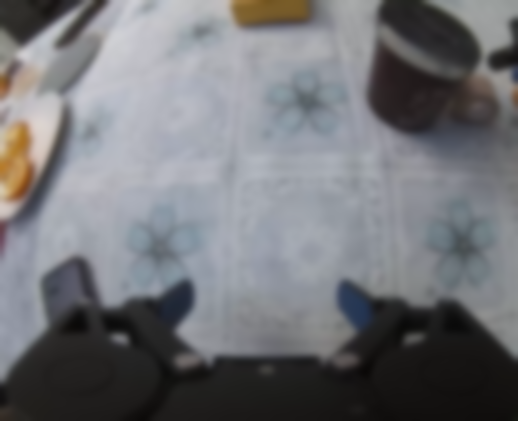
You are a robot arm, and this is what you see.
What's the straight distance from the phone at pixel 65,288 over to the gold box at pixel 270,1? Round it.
I get 37 centimeters.
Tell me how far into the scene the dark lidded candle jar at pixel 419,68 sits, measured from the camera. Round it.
Roughly 13 centimeters.
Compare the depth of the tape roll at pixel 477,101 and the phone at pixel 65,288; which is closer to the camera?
The tape roll, I think.
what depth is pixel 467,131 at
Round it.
The camera is 19 centimeters from pixel 467,131.
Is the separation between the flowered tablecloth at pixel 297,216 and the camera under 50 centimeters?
Yes.
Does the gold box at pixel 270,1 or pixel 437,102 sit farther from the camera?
The gold box at pixel 270,1 is deeper.
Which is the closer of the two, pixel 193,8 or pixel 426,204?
Pixel 426,204 is the nearer one.
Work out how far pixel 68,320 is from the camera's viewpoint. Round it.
About 7 centimeters from the camera.
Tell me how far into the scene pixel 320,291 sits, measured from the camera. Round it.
The camera is 18 centimeters from pixel 320,291.
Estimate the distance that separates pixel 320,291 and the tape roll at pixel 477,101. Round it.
My estimate is 21 centimeters.
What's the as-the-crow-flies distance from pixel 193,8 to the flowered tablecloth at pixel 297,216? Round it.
They're about 35 centimeters apart.
